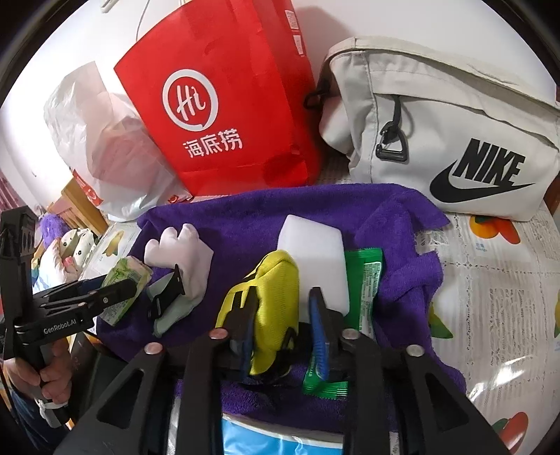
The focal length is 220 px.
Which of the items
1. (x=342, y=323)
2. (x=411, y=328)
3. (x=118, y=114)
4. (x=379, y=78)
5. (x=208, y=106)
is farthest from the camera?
(x=118, y=114)

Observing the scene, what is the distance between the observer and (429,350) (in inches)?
3.95

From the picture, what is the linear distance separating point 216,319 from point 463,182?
0.274 metres

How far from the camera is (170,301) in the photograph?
187mm

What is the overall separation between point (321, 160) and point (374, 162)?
9.3 centimetres

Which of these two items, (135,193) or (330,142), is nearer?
(330,142)

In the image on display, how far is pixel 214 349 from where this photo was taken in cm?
6.7

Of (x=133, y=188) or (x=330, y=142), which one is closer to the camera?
(x=330, y=142)

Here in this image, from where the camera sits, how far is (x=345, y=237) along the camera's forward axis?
7.69 inches

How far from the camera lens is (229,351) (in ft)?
0.237

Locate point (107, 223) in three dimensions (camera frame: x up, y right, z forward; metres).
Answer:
(0.064, -0.766, 0.700)

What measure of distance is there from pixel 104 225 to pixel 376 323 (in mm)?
1038

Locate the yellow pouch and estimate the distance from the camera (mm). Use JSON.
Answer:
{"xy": [270, 294], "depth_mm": 101}

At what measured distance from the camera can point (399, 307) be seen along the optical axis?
131 mm

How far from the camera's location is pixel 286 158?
233 millimetres

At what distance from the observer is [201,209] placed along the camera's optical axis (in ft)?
0.849

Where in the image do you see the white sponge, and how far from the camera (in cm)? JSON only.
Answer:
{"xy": [312, 256], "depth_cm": 14.8}

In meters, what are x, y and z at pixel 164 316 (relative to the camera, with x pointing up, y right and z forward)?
(-0.083, -0.126, 0.189)

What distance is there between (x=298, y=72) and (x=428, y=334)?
272 mm
